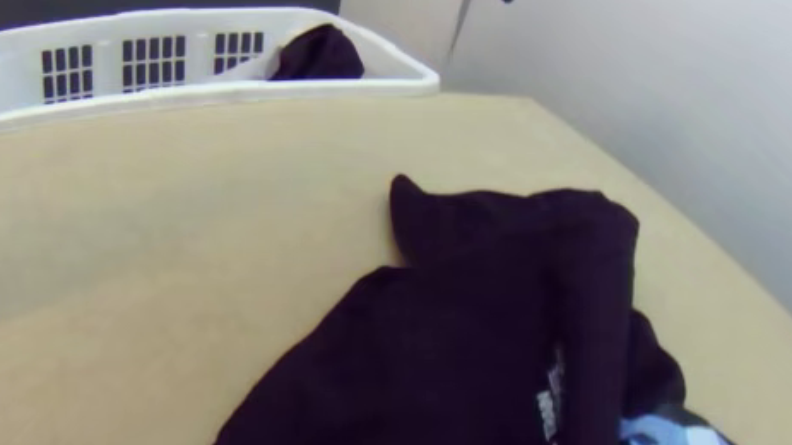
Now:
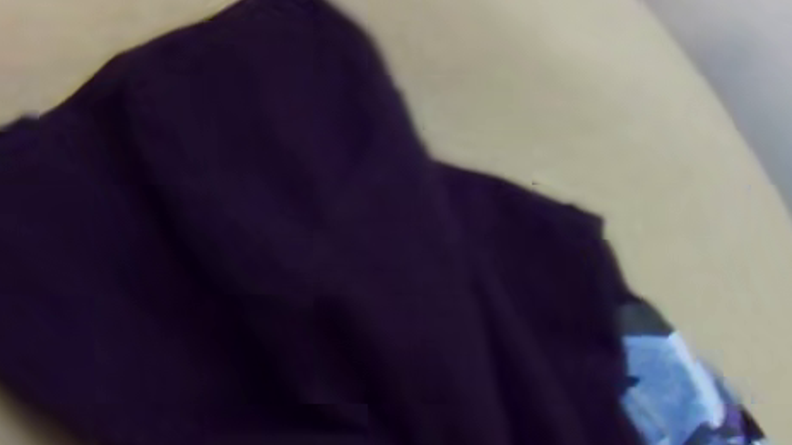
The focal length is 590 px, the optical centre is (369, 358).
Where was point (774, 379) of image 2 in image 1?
[790, 440]
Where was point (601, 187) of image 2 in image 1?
hidden
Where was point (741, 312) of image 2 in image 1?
[747, 398]
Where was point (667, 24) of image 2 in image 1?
[571, 115]
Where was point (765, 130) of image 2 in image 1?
[693, 187]
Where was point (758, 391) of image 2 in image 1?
out of view
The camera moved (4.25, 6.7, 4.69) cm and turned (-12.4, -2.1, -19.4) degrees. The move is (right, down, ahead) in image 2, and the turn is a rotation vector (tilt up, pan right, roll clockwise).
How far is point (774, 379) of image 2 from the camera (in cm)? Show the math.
Match in image 1: (790, 440)
Lens distortion: too large to triangulate
Estimated depth: about 27.0 cm
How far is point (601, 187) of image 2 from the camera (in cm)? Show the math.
Match in image 1: hidden, so can't triangulate
Estimated depth: about 28.4 cm
